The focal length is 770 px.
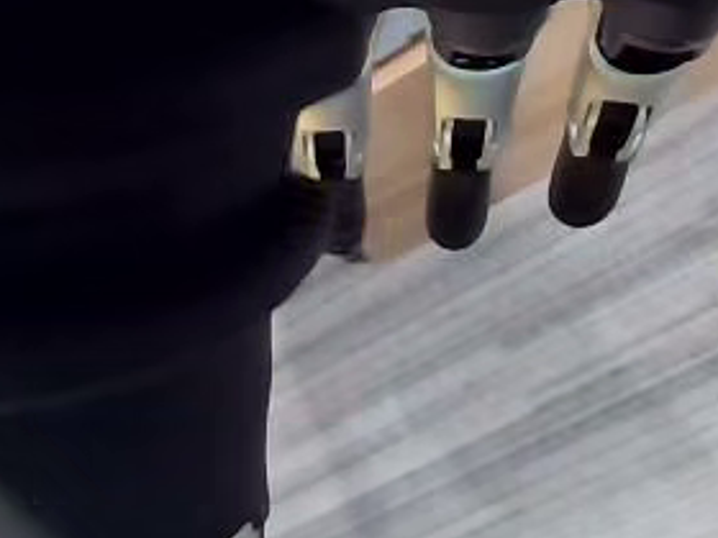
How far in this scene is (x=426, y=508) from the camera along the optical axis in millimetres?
606

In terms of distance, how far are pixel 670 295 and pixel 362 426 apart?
26.6 cm

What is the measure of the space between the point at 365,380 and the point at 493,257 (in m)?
0.15

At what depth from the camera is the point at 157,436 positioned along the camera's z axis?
0.06 m

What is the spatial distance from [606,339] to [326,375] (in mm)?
241

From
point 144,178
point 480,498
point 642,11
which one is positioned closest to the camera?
point 144,178

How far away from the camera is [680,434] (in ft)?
1.83

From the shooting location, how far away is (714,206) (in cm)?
62.6

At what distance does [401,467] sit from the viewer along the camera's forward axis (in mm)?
631

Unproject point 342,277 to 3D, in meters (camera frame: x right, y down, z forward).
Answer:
(-0.016, 0.010, 0.735)

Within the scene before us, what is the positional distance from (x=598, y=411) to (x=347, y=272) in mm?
264

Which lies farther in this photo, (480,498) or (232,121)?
(480,498)

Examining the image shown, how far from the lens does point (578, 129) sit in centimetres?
14.0

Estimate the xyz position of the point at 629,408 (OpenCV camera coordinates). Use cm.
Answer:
(20.4, 10.6, 58.1)

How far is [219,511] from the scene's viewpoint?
0.226ft

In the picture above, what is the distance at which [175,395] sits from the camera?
0.200 feet

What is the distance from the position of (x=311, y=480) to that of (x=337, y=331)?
139 millimetres

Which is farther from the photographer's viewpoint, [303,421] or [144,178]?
[303,421]

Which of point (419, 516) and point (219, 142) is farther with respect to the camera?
point (419, 516)

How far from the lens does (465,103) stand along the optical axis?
0.14 m

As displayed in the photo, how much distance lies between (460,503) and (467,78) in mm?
520

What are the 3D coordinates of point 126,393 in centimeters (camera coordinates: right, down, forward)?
(-1.8, 1.0, 5.8)

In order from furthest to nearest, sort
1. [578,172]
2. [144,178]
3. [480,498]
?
[480,498] > [578,172] > [144,178]
